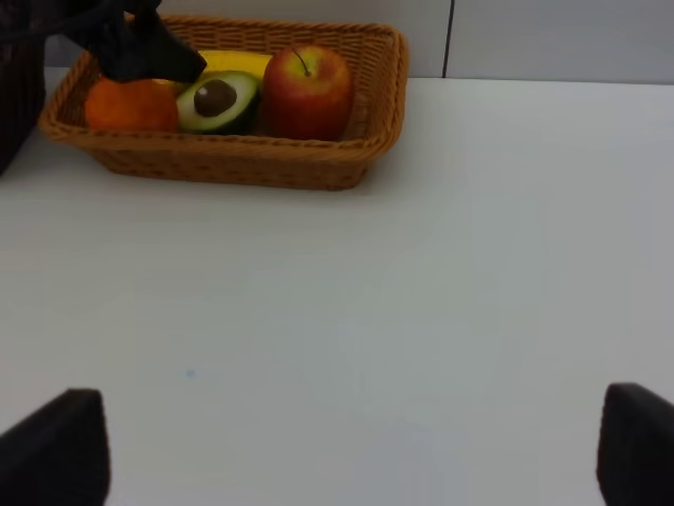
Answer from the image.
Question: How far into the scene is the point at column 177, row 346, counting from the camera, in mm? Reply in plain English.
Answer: It's about 459 mm away.

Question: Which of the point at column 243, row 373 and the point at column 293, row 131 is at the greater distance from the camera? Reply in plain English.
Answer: It would be the point at column 293, row 131.

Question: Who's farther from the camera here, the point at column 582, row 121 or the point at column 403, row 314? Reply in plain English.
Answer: The point at column 582, row 121 is farther.

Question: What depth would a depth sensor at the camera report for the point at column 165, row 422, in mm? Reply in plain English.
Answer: 420 mm from the camera.

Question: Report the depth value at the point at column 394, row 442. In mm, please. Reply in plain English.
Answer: That's 415 mm.

